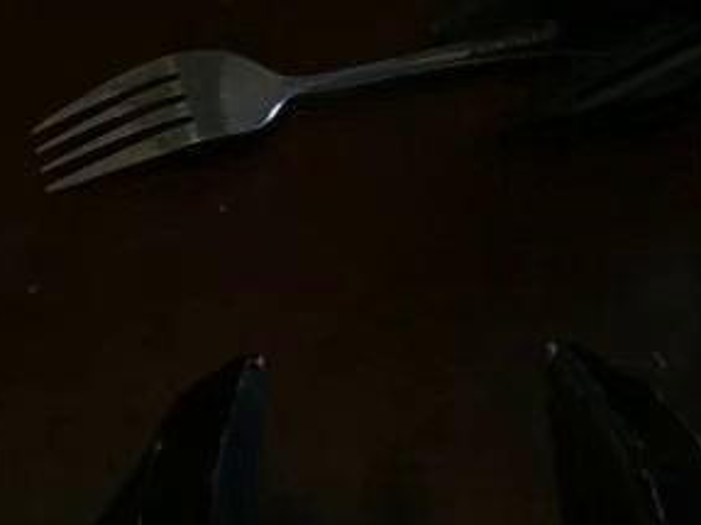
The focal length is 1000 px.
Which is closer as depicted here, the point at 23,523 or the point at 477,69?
the point at 23,523

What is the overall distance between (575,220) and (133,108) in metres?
0.114

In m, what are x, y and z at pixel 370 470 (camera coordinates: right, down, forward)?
(0.004, 0.045, 0.221)

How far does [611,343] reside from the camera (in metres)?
0.229

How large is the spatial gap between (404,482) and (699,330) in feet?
0.243

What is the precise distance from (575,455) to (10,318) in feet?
0.528

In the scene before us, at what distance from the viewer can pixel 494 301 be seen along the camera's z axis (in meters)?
0.243

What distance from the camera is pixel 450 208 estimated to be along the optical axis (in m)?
0.253

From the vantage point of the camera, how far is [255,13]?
0.869 feet

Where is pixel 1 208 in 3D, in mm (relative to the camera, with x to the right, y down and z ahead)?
(-82, -12, 232)

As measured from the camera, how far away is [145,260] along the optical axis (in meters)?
0.237

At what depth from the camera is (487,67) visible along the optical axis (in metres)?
0.269

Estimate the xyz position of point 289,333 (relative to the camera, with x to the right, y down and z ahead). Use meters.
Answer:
(-0.014, 0.017, 0.236)

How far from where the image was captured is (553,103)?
26.1 cm

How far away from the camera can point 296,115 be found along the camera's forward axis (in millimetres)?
256

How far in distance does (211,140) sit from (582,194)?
0.096 meters

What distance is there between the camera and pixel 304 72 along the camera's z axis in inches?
10.18

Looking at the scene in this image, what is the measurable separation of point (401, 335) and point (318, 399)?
0.082 ft
